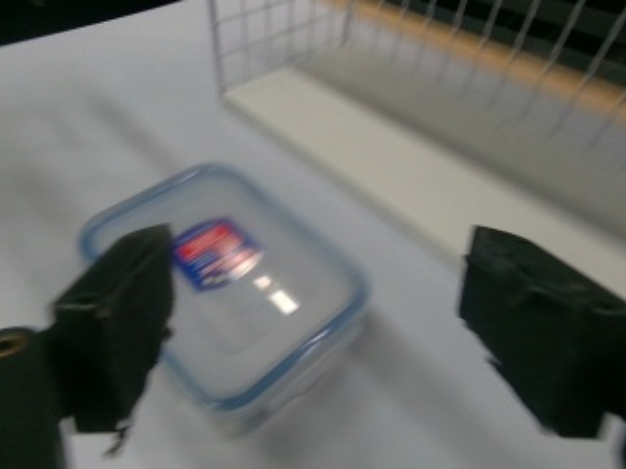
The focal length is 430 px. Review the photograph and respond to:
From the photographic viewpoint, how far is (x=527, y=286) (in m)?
0.077

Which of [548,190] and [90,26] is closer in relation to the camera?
[548,190]

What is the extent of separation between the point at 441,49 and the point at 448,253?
27.0cm

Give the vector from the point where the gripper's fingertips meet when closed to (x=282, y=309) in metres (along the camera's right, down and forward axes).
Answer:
(-0.011, 0.024, 0.061)

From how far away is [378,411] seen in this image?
7.89 inches

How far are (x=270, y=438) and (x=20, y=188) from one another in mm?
243

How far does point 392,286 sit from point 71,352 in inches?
8.00

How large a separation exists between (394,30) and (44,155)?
1.192ft

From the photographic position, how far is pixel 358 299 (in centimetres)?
18.0

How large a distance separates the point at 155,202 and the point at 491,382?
0.189 meters

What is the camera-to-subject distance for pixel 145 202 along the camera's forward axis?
211mm

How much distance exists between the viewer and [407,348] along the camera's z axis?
0.223 m

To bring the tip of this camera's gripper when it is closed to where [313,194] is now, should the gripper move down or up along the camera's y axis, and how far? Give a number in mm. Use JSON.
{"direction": "up", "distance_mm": 34}

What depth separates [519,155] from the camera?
31.9 cm

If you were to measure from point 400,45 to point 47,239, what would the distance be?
1.201 feet

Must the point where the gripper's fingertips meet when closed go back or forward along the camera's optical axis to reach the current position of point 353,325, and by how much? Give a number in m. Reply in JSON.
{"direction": "forward", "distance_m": 0.063}

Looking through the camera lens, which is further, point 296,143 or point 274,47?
point 274,47

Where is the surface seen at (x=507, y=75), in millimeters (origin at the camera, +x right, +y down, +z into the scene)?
(177, -146, 405)

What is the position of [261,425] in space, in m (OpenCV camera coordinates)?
(-0.023, 0.085, 0.189)

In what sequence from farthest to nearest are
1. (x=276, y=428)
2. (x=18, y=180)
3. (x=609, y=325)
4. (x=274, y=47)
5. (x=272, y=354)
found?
(x=274, y=47) > (x=18, y=180) > (x=276, y=428) > (x=272, y=354) > (x=609, y=325)

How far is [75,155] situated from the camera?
1.018 feet

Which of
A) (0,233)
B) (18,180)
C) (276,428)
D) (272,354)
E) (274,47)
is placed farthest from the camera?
(274,47)

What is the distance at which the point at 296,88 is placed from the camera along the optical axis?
36.5cm

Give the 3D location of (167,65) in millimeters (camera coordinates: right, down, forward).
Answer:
(-146, -169, 412)

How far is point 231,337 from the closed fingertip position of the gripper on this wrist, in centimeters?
6.8

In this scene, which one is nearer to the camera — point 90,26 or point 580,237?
point 580,237

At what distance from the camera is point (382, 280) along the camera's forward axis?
0.252 meters
